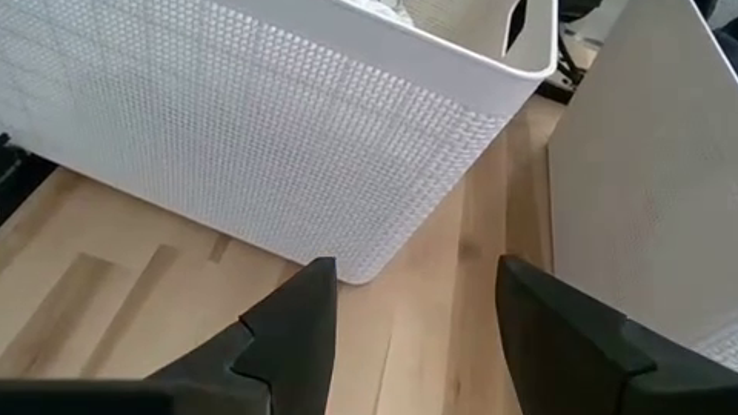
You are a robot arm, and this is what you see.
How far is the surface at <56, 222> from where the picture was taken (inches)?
13.3 in
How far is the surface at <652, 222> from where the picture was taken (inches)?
12.5 in
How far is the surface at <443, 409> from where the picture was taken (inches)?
13.3 in
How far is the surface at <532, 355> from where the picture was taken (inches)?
3.5 in
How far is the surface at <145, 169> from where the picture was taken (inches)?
12.8 in
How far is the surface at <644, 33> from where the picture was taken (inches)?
15.6 in
